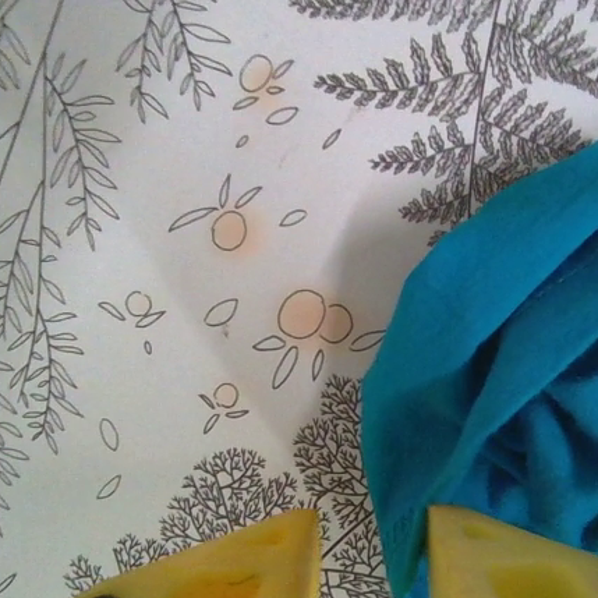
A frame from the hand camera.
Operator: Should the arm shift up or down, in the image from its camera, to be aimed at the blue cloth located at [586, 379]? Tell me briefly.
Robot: Up, toward the blue cloth located at [586, 379].
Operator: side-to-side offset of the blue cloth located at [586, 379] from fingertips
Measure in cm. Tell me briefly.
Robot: Roughly 3.4cm right for the blue cloth located at [586, 379].
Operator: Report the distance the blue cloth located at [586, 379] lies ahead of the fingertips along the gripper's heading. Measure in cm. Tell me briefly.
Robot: 0.6cm more.
